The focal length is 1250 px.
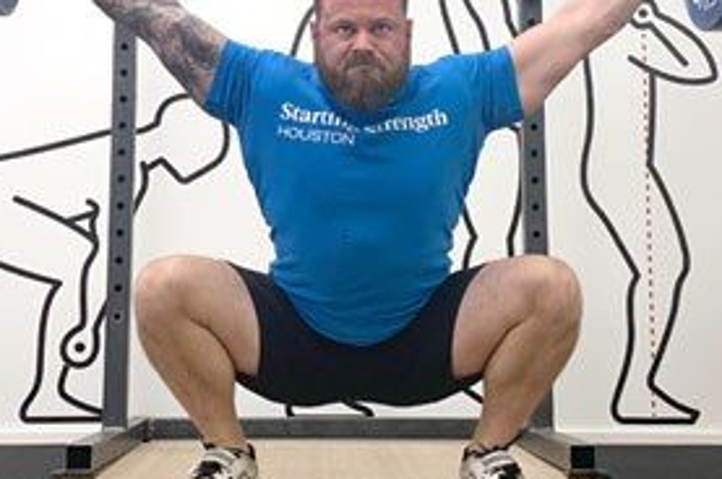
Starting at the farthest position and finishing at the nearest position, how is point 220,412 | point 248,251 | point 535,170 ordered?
point 248,251 > point 535,170 > point 220,412

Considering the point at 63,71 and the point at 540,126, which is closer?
the point at 540,126

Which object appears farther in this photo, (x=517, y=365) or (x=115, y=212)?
(x=115, y=212)

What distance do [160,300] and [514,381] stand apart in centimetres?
57

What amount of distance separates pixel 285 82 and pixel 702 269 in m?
2.10

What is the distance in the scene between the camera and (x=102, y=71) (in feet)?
12.3

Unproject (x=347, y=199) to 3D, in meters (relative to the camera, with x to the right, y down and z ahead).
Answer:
(-0.02, -0.06, 1.94)

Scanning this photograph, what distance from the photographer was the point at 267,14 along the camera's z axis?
3.75 m

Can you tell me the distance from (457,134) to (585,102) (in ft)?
6.08

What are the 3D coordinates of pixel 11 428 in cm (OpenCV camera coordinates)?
(-101, 54, 369)

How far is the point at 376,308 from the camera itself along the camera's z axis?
199 cm

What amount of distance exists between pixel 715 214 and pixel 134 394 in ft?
5.94

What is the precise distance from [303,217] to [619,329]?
1982 millimetres

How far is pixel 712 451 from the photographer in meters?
2.91

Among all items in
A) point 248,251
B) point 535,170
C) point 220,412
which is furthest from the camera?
point 248,251

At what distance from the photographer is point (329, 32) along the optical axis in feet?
6.39

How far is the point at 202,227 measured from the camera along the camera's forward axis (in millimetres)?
3728

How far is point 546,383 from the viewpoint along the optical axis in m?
2.03

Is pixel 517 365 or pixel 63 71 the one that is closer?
pixel 517 365

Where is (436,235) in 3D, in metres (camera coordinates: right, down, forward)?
(0.12, -0.01, 1.99)

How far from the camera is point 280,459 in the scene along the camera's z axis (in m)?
2.69

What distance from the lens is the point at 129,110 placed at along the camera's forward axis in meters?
2.86

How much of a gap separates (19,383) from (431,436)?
1.30 metres
